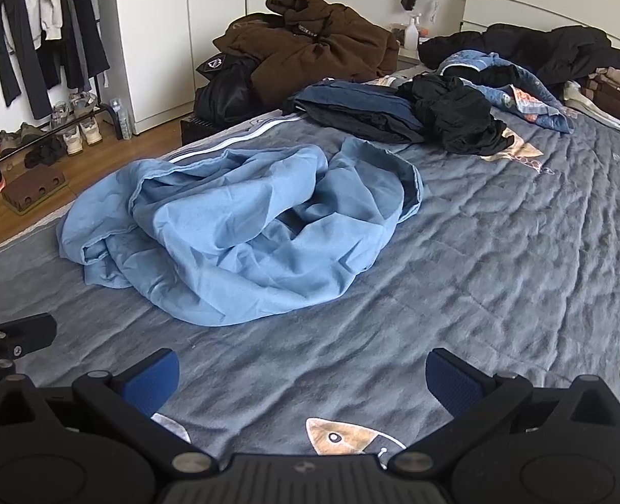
> From this vantage point, how far off is pixel (x=551, y=174)? (in mm) No need to be exact.
About 578 millimetres from the camera.
> How far from the camera would you say pixel (x=589, y=206) is? (in mm) No need to be exact.
About 511 millimetres.
> How far is pixel (x=199, y=104) from me, looking through this camera? (in mm) No need to be exact.
Somewhere near 1054 millimetres.
> In terms of distance from the camera, does pixel (x=228, y=394) exceed pixel (x=14, y=131)? Answer yes or no.
No
> In the actual world, pixel (x=331, y=96) is how far from pixel (x=589, y=206)? (in mm) No need to be exact.
Around 510 millimetres.
> From the camera's point of view, is pixel (x=331, y=96) more than 400 millimetres away? Answer yes or no.
Yes
